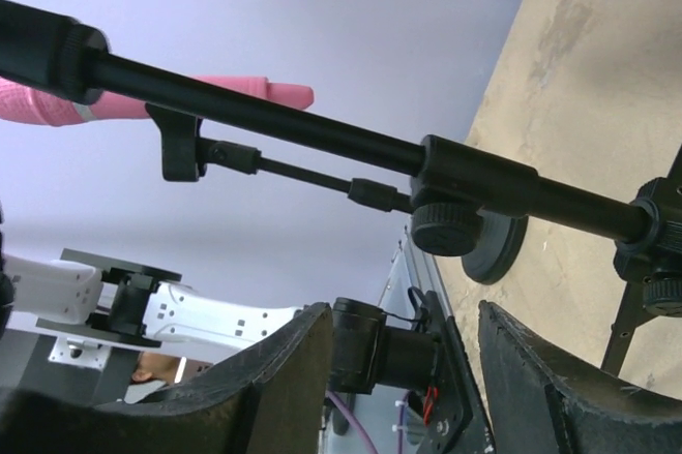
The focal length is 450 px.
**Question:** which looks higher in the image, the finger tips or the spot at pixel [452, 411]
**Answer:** In the image, the finger tips appear higher than the spot at pixel [452, 411].

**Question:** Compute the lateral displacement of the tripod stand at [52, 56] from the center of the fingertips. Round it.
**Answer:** For the tripod stand at [52, 56]: 9 cm to the left.

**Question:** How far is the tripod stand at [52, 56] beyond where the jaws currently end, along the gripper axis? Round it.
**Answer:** Still 4 cm.

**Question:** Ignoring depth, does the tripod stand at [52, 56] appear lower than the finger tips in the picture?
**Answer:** No.

